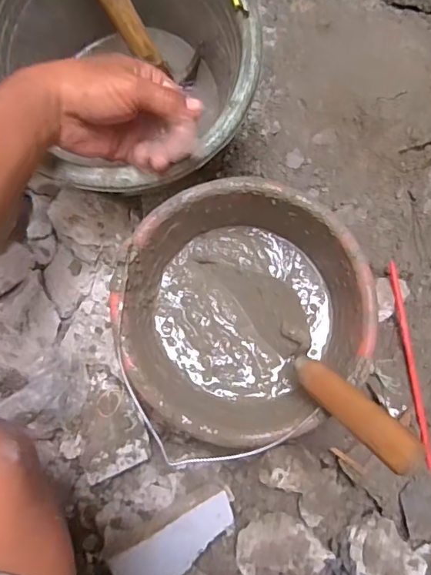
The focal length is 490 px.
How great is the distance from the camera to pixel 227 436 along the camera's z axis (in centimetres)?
44.9

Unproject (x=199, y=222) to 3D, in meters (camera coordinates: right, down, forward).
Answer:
(-0.015, -0.067, 0.506)

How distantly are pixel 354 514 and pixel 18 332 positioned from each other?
0.479m

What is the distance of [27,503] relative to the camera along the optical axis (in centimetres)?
29.2

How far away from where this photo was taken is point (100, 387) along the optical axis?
63.5 cm

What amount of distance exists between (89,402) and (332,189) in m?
0.411

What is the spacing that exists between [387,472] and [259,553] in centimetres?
18.5

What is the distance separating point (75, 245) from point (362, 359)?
391mm

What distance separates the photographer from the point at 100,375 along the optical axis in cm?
63.7

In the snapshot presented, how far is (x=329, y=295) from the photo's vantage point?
0.516 m

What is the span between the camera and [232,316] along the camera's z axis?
0.531 metres

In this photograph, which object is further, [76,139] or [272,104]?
[272,104]

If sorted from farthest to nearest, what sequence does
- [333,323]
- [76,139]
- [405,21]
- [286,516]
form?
[405,21], [286,516], [333,323], [76,139]

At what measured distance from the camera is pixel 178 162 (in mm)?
451

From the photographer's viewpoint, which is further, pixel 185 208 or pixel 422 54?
pixel 422 54

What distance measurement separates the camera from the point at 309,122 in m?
0.631

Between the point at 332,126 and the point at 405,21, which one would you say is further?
the point at 405,21

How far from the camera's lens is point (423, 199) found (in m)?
0.649

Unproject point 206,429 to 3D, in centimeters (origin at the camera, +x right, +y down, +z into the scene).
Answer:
(-0.7, 12.8, 44.6)

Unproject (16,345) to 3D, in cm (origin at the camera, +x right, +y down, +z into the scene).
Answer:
(-23.4, 6.8, 60.5)

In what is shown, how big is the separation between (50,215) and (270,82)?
333 mm

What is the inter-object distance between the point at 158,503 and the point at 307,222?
40.9 centimetres

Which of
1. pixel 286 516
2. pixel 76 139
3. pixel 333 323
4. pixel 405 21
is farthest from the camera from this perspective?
pixel 405 21
